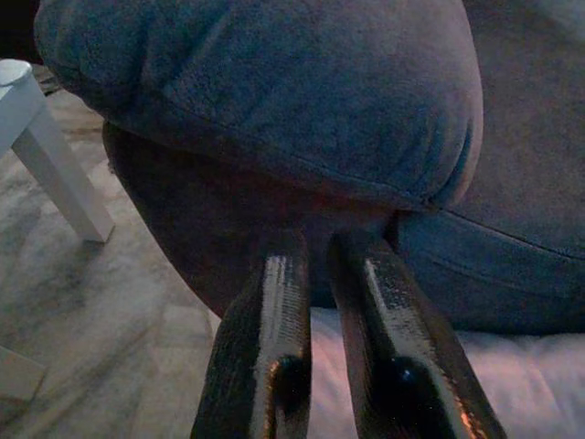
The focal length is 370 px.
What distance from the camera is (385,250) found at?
8.2cm

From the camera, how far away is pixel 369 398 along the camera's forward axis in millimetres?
63

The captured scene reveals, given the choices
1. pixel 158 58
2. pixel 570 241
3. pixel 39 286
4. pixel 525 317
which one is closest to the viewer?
pixel 158 58

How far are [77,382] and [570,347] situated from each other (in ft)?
2.111

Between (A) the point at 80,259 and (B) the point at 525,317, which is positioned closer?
(B) the point at 525,317

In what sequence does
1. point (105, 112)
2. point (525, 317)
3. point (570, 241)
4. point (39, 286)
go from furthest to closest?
point (39, 286), point (525, 317), point (570, 241), point (105, 112)

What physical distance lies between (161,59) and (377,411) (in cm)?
15.8

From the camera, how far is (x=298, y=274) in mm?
72

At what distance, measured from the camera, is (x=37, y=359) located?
1.899 ft

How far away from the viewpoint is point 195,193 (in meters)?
0.283

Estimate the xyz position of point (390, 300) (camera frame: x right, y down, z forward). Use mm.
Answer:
(17, 15, 66)

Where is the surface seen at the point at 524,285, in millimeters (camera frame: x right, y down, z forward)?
(194, 57, 308)

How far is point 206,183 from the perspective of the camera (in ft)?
0.895

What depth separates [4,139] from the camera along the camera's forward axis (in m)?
0.435

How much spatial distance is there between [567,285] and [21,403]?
70.6 centimetres

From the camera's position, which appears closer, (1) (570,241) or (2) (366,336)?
(2) (366,336)

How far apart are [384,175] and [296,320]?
146 millimetres

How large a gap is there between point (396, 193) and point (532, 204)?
152 mm

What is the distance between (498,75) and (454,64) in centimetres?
19.0

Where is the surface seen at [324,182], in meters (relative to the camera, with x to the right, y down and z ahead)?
(0.017, -0.019, 0.198)

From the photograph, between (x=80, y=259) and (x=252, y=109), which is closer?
(x=252, y=109)

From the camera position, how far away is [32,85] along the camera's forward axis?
1.535 feet

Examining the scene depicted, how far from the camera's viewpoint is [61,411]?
0.538 metres
